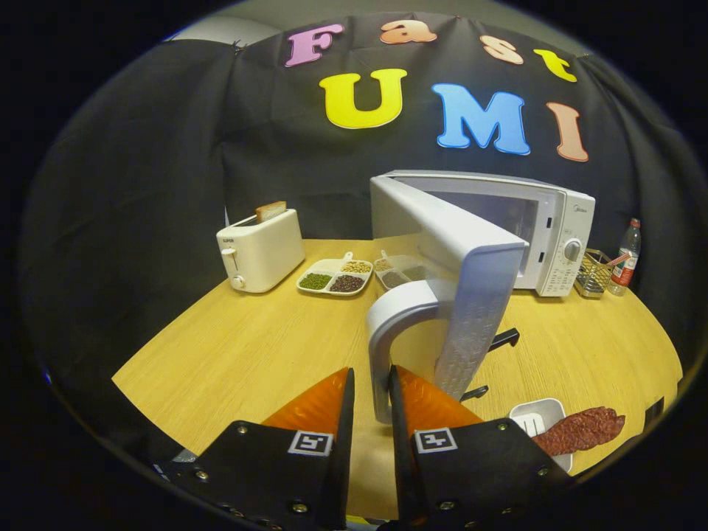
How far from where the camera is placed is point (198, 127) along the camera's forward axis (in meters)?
0.619

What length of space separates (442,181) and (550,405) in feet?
1.269

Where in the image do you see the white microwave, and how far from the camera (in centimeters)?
[549,236], 32.9 centimeters

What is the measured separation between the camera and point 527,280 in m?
0.383

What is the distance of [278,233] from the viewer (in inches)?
20.85

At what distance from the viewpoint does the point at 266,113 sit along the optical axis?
0.711 m

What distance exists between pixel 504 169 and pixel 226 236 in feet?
2.770

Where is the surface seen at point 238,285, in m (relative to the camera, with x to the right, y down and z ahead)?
(-0.261, 0.048, 0.502)

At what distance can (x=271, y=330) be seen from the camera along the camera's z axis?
0.388 meters

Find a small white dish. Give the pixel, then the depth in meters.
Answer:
[541,414], 0.157 meters

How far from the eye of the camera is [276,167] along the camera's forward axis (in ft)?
2.654

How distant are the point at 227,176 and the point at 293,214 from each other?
0.516 m

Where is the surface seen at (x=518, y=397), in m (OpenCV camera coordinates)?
(0.193, 0.179, 0.194)

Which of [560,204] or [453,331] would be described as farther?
[560,204]

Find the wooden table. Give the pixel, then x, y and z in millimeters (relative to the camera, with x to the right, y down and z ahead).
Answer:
(246, 354), at (-172, 157, 330)

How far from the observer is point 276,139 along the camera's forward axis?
0.760m

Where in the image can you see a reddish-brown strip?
[582,430]

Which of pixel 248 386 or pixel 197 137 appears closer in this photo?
pixel 248 386

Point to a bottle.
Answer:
[627,254]

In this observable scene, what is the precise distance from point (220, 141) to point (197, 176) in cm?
20.9

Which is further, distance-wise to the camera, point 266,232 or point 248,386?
point 266,232

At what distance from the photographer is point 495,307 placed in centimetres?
9.5

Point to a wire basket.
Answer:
(593,273)
